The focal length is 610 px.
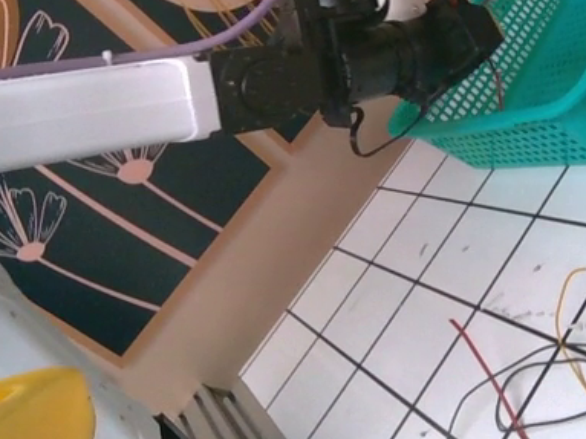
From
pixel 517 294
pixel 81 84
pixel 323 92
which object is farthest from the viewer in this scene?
pixel 517 294

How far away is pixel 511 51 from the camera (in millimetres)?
685

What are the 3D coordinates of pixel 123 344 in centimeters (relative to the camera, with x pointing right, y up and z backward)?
(-21.0, -15.5, -80.2)

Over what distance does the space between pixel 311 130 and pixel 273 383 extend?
0.35m

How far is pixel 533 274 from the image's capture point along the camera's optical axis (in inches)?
19.19

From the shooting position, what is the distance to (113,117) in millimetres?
393

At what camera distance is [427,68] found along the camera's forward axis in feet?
1.52

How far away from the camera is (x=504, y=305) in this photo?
19.41 inches

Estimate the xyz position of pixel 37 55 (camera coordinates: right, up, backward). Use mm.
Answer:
(-294, 191, -726)

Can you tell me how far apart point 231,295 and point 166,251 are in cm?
10.7

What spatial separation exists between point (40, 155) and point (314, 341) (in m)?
0.40

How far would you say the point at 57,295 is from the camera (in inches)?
30.26

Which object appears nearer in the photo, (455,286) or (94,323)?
(455,286)

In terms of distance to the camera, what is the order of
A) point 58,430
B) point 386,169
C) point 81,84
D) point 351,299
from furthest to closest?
point 386,169
point 351,299
point 81,84
point 58,430

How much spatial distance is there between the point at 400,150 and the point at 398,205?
125mm

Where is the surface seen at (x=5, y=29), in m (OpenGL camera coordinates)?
(-0.323, 0.216, -0.710)

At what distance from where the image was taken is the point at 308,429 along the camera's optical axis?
23.62 inches

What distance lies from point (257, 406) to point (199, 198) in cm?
27.4

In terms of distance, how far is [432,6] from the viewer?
0.47 m

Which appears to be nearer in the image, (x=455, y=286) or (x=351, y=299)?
(x=455, y=286)

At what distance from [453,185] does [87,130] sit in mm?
412

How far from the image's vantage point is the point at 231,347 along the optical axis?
84.6cm
